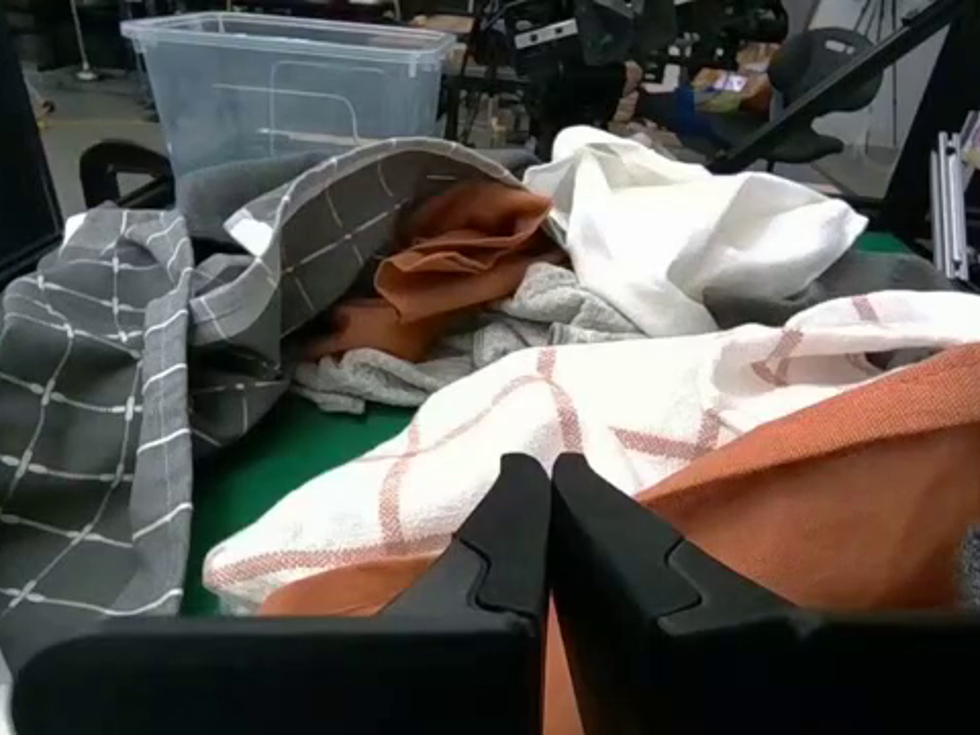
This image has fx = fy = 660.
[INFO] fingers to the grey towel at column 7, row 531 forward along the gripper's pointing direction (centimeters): 12.3
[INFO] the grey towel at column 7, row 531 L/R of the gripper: left
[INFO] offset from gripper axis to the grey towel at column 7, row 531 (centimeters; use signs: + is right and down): -19.7, 9.0
